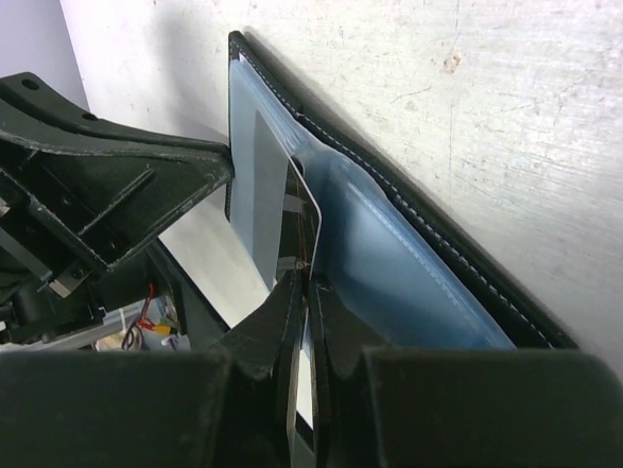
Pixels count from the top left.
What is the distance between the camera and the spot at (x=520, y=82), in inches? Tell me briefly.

The spot at (x=520, y=82) sits 3.1 inches from the camera.

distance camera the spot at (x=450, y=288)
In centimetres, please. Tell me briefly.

The spot at (x=450, y=288) lies at roughly 9.7 centimetres from the camera.

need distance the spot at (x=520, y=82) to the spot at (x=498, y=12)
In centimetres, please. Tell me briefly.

Between the spot at (x=520, y=82) and the spot at (x=498, y=12), the distance is 1.4 centimetres.

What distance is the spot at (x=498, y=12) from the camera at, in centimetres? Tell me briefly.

Measured from the camera, the spot at (x=498, y=12) is 7.9 centimetres away.

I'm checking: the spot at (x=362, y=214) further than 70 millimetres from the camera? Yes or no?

Yes

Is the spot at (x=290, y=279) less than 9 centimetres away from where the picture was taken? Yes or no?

No

